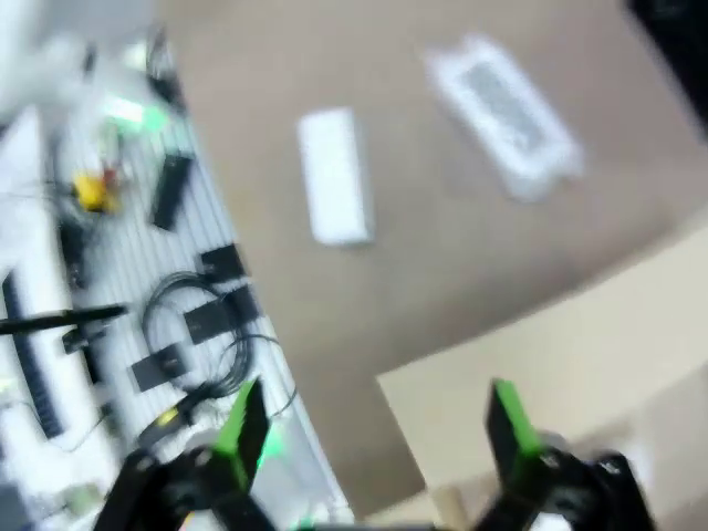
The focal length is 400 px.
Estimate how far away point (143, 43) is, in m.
0.690
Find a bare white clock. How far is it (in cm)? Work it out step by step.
Location: (333, 174)
Opposite edges: (325, 109), (345, 245)
Size in the image = sqrt((345 - 325)^2 + (245 - 109)^2) = 137 px
Actual size: about 14.1 cm
Distance = focal length * actual size / size in the image = 400 * 14.1 / 137 = 41.2 cm
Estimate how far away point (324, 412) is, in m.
0.467
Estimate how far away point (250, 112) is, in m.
0.479
